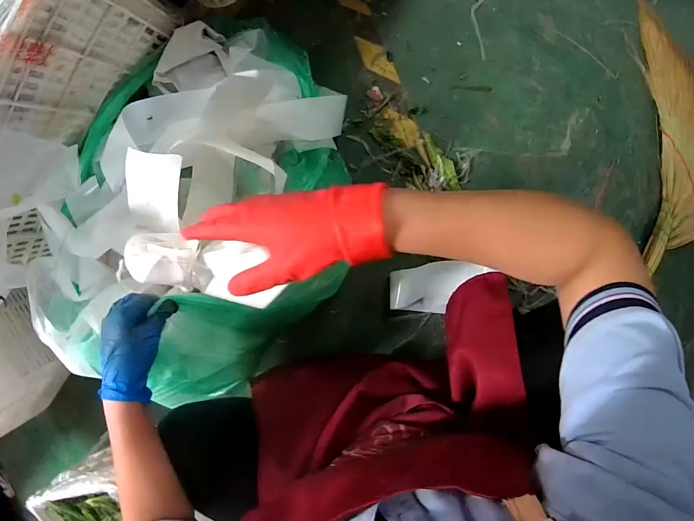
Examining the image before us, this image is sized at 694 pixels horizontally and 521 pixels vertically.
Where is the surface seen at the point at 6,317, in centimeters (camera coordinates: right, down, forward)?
(-78.9, 16.6, 60.3)

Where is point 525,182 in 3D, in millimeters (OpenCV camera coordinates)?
(331, -128, 612)

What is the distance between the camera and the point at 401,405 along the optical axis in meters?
0.472

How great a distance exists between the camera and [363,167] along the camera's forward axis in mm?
633

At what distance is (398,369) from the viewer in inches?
20.94

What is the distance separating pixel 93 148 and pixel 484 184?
635 mm

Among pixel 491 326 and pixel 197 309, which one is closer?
pixel 491 326

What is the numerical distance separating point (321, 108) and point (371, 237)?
332 mm

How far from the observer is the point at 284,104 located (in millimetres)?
463

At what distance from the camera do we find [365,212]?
0.803ft

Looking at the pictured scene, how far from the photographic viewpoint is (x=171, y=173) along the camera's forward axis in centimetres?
35.0

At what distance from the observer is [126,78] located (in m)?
0.451

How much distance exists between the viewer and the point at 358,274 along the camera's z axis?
25.39 inches

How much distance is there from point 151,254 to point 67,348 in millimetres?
236

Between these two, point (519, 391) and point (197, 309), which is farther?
point (197, 309)

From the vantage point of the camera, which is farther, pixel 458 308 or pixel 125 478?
pixel 458 308

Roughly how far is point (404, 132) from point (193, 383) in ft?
1.693

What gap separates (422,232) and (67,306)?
549 millimetres

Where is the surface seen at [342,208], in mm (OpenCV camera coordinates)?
(-3, -35, 251)

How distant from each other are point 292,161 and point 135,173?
21.5 centimetres

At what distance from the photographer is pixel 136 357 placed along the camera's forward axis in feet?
1.072
